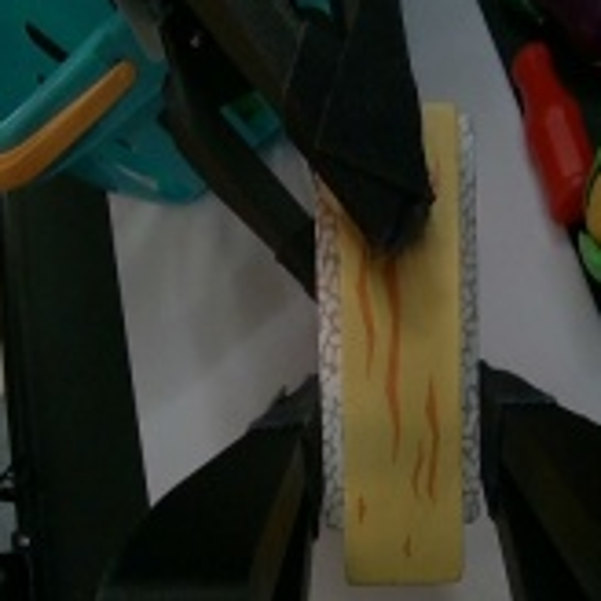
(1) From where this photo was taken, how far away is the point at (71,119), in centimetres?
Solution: The point at (71,119) has a depth from the camera of 29 centimetres.
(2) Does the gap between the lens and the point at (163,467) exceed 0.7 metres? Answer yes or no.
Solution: no
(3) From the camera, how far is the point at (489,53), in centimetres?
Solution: Looking through the camera, the point at (489,53) is about 34 centimetres away.
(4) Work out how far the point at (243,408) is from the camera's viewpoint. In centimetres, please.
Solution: The point at (243,408) lies at roughly 35 centimetres from the camera.
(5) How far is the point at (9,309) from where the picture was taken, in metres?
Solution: The depth of the point at (9,309) is 0.45 metres.
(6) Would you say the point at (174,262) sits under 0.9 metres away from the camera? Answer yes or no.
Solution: yes
